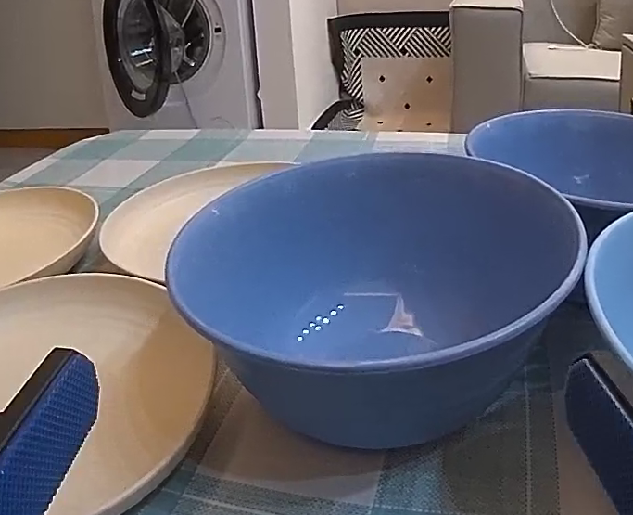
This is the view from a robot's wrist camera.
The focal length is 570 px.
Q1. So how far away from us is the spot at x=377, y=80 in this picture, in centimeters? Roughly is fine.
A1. 218

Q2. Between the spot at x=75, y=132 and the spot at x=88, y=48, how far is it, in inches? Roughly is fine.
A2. 15

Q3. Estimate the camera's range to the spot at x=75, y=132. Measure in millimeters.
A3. 2215

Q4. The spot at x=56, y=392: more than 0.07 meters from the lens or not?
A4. yes

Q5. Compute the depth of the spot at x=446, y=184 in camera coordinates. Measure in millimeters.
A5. 275

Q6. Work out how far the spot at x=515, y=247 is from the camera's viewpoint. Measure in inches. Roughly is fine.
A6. 10

